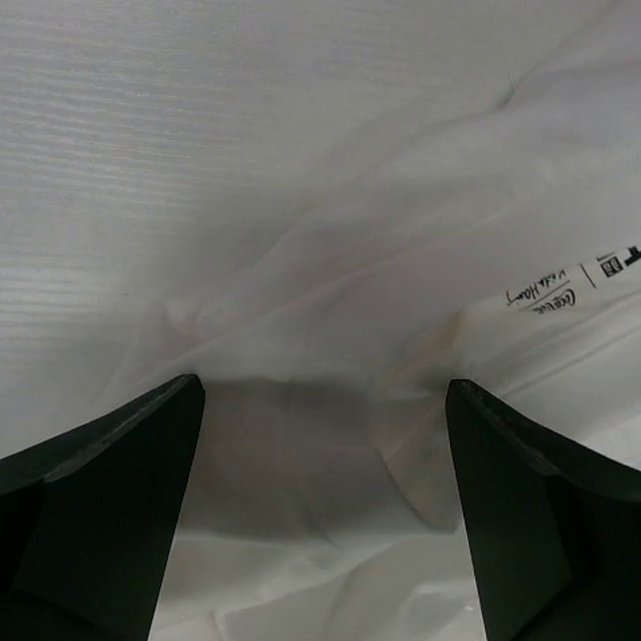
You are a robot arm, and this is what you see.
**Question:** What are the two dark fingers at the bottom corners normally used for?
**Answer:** They are normally used to grip and pick up objects.

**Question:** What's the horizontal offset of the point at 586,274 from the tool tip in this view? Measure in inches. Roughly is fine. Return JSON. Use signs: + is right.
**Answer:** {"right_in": 3}

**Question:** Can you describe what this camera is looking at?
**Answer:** Pale, crumpled fabric-like material lies over a whitish surface with faint streaks, and the view is dim. Two dark gripper fingers come in from the lower left and lower right corners. Some black printing or handwriting-style lettering shows near the right edge.

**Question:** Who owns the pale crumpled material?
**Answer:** The photo doesn't show who owns it, so I can't tell.

